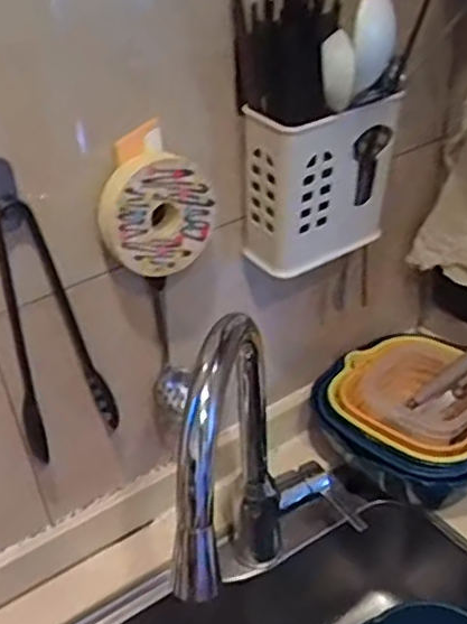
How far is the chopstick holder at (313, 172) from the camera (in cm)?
68.0
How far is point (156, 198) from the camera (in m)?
0.601
